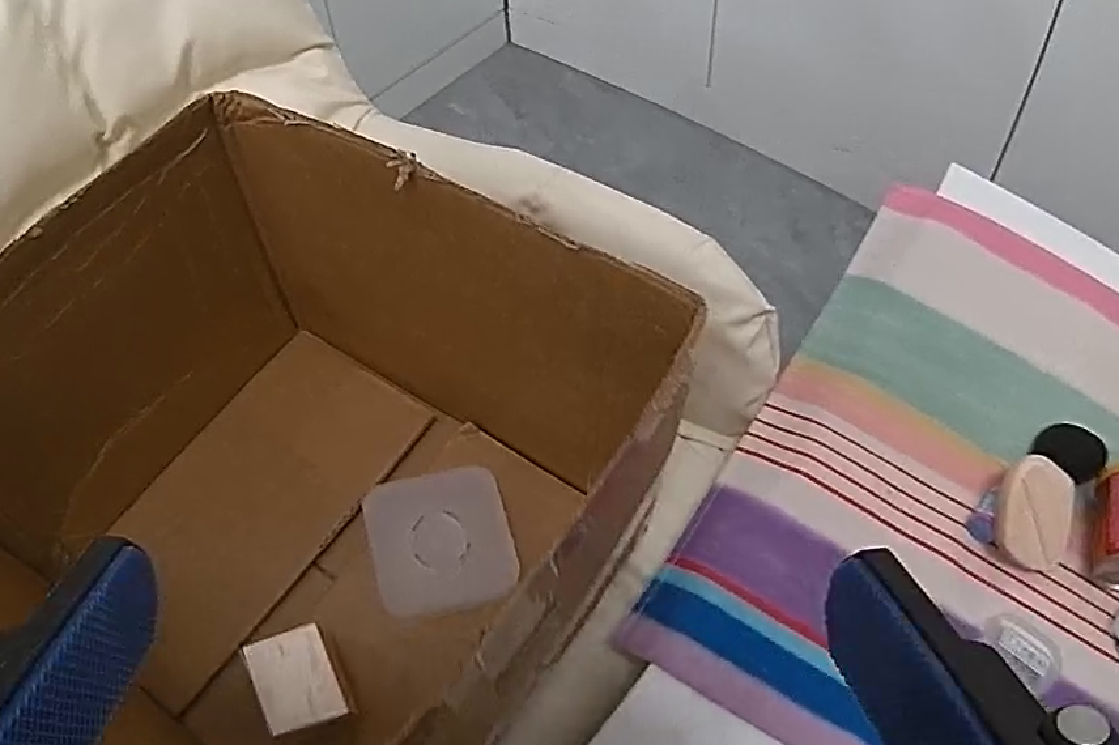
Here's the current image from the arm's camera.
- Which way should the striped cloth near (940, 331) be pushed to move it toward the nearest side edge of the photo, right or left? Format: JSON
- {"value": "right"}
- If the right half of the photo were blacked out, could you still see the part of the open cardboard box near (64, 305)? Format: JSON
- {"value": "yes"}
